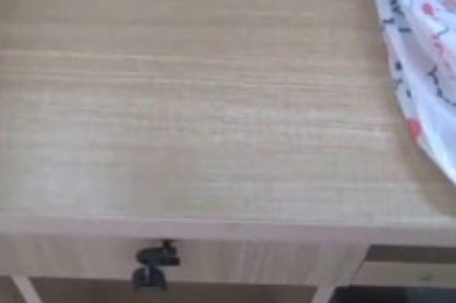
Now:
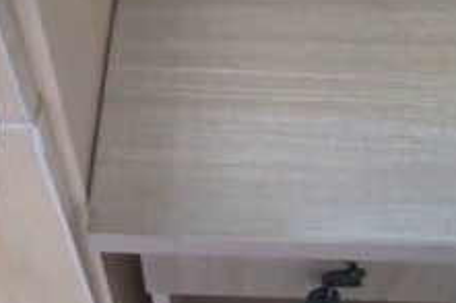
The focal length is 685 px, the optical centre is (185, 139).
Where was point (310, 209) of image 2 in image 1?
[115, 185]
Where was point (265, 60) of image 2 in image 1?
[94, 43]
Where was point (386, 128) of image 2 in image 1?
[203, 108]
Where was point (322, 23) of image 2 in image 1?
[157, 7]
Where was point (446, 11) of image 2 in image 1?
out of view
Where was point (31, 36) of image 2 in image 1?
out of view
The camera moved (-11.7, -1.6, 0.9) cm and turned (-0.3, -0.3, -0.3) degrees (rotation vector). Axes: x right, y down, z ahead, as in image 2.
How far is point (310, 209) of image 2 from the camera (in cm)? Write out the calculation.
Match in image 1: (115, 185)
Lens distortion: small
Without the rotation = (115, 185) rotated by (0.3, 0.3, 0.3) degrees = (118, 181)
Parallax in x = 118 − 310 = -192 px
Pixels from centre = 118 − 185 = -67 px
Depth = (focal length × move right − pixels from centre × move ahead) ÷ parallax = (685 × (-11.7) − (-67) × 0.9) ÷ (-192) = (-8014.5 − (-60.3)) ÷ (-192) = -7954.2 ÷ (-192) = 41.4 cm
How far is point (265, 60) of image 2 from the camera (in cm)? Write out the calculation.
Match in image 1: (94, 43)
Lens distortion: small
Without the rotation = (94, 43) rotated by (0.3, 0.3, 0.3) degrees = (98, 39)
Parallax in x = 98 − 265 = -167 px
Pixels from centre = 98 − 185 = -87 px
Depth = (focal length × move right − pixels from centre × move ahead) ÷ parallax = (685 × (-11.7) − (-87) × 0.9) ÷ (-167) = (-8014.5 − (-78.3)) ÷ (-167) = -7936.2 ÷ (-167) = 47.5 cm
